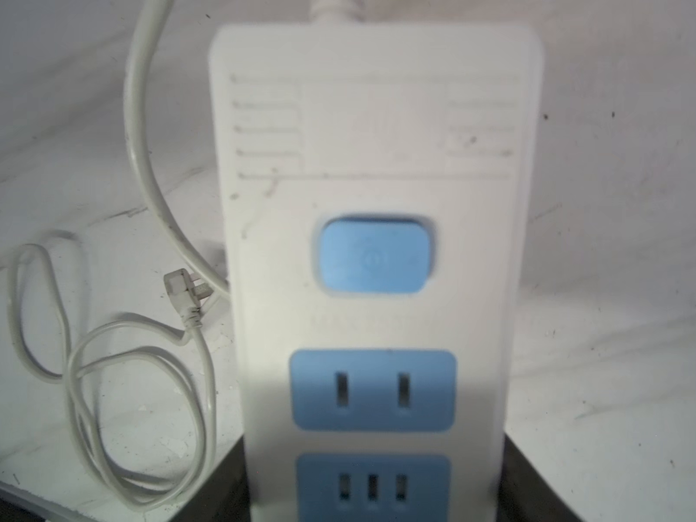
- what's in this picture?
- a white power strip with blue parts is held up close to the camera above a pale marble-look surface, with a white cord and plug lying on the left.
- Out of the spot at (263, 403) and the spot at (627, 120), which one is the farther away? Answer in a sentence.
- Of the spot at (263, 403) and the spot at (627, 120), the more distant from the viewpoint is the spot at (627, 120).
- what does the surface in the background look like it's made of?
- it looks like marble or a marble-patterned material, pale with grey streaks.
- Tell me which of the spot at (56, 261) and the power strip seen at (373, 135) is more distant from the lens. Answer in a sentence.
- Between the power strip seen at (373, 135) and the spot at (56, 261), the one that lies farther from the camera is the spot at (56, 261).
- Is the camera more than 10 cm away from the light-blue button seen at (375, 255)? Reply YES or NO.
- NO.
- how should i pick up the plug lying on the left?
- grip it by its plug body rather than pulling on the cord or touching the metal prongs.
